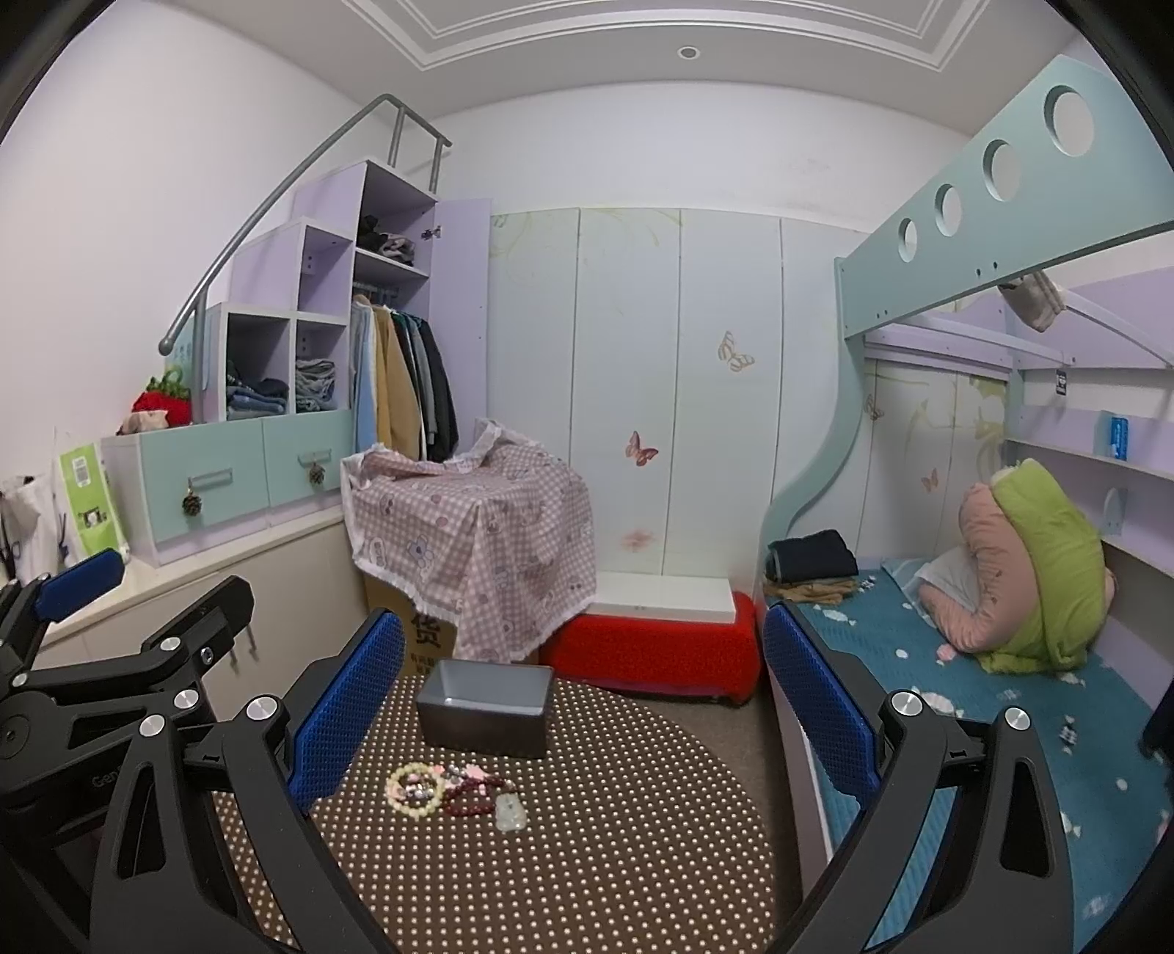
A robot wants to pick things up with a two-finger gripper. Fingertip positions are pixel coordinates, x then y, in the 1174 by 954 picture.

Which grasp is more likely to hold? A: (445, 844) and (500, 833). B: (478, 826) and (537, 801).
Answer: B

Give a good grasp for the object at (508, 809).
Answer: [[484, 818], [534, 805]]

